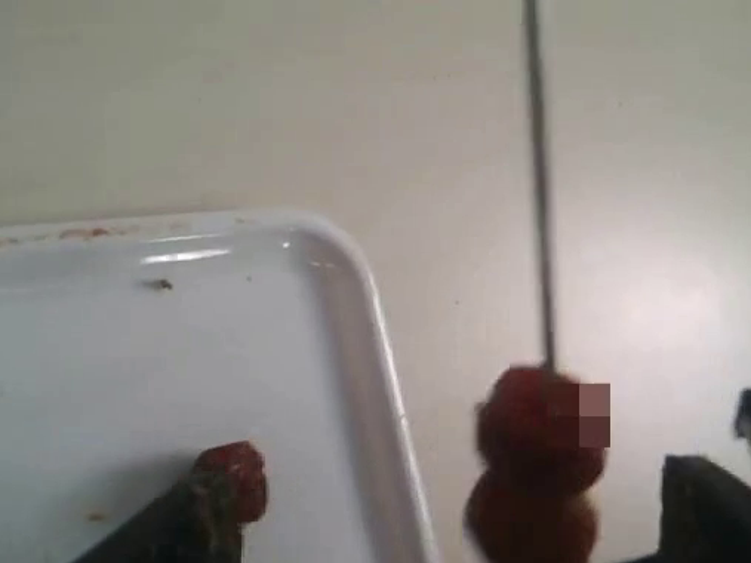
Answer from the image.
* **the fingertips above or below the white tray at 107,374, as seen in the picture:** Below.
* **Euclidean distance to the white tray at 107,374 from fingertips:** 0.128 m.
